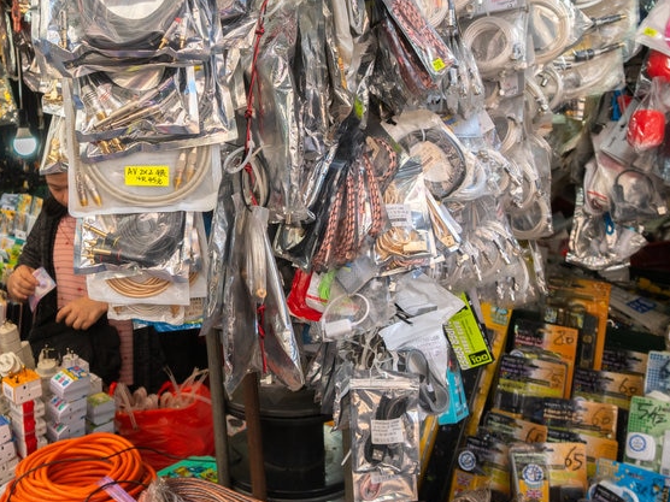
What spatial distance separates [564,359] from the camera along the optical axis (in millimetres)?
2708

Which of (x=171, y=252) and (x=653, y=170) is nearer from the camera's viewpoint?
(x=171, y=252)

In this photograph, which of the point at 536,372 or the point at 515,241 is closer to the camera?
the point at 515,241

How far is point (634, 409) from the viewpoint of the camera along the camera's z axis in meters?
2.50

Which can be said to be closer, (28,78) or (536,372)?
(28,78)

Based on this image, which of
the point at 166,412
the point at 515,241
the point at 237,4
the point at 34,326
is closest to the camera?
the point at 237,4

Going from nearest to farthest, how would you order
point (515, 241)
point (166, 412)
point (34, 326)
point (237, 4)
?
point (237, 4), point (515, 241), point (166, 412), point (34, 326)

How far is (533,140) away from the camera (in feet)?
7.03

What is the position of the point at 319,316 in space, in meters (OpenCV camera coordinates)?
(-0.03, 0.12, 1.43)

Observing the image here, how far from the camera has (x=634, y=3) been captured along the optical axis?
2373mm

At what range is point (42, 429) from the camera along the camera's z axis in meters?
1.95

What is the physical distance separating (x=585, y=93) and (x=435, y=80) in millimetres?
1159

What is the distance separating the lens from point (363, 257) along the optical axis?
4.48 ft

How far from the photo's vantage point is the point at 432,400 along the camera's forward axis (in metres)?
1.53

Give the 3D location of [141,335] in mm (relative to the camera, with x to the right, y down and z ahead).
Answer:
(-780, 342, 3110)

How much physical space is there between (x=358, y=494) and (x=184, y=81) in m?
0.79

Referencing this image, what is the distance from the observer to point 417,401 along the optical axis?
4.81 feet

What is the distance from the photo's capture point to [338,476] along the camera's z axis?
1996mm

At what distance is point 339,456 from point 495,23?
1.12 meters

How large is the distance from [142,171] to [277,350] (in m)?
0.40

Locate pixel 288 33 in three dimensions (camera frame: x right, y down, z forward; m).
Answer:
(-0.08, -0.37, 1.32)

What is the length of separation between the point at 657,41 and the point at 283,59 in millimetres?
1582

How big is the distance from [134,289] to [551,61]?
1.25 m
